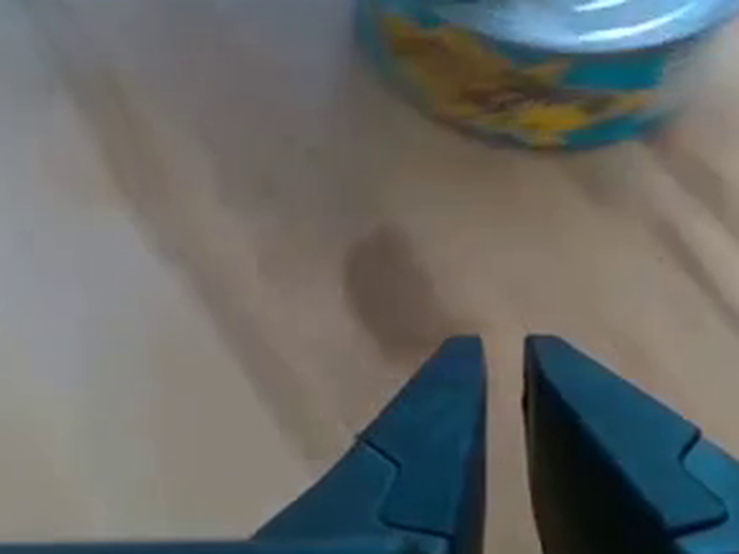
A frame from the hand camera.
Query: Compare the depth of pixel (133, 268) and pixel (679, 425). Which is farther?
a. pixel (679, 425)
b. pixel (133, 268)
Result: b
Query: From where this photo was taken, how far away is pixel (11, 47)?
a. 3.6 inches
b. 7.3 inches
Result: b
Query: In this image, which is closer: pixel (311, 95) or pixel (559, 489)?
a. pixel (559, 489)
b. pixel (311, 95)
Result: a
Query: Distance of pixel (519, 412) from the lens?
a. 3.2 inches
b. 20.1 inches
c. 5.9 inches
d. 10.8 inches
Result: c
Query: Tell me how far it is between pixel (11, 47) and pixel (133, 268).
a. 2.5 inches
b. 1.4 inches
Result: a
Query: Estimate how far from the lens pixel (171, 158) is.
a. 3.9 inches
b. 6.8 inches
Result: b
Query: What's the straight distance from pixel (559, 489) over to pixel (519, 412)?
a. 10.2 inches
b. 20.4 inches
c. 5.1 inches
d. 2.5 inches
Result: d
